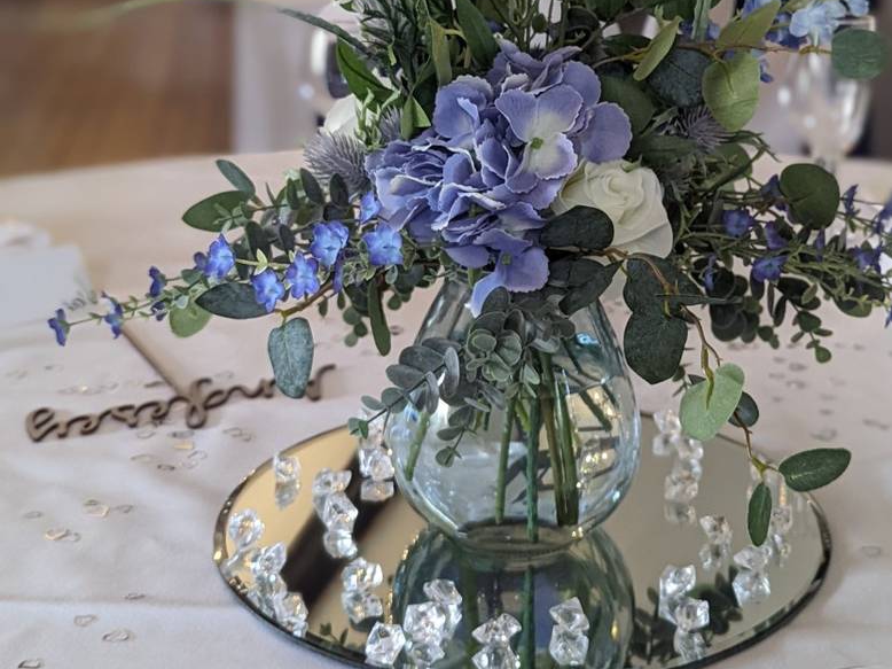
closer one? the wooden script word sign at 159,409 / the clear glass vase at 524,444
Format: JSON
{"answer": "clear glass vase"}
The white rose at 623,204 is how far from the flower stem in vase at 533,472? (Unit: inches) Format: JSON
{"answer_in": 6.7}
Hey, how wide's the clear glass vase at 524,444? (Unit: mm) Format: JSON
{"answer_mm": 132}
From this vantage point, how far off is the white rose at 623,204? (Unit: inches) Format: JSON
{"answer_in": 36.6}
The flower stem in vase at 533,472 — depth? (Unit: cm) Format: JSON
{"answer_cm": 102.6}
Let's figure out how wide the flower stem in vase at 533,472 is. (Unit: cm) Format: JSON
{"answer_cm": 0.6}
